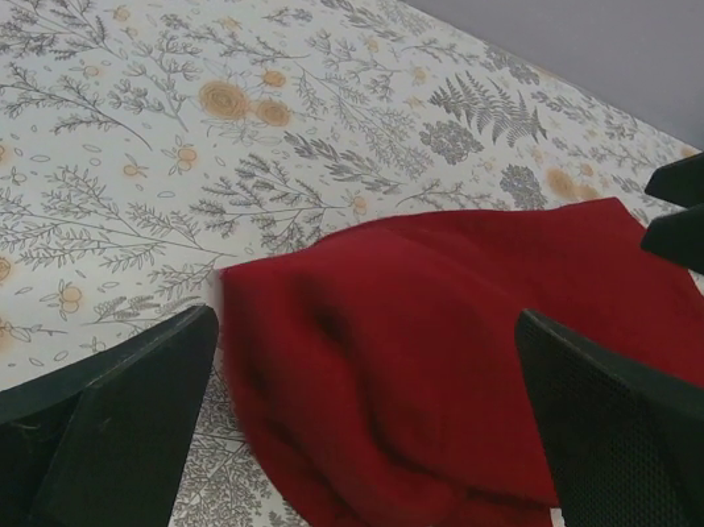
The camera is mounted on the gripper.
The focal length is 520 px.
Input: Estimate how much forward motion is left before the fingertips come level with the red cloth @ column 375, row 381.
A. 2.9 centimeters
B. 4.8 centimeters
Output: B
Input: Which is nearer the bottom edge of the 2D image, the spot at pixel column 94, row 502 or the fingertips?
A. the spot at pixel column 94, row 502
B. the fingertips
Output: A
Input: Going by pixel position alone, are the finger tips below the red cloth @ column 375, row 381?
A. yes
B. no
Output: B
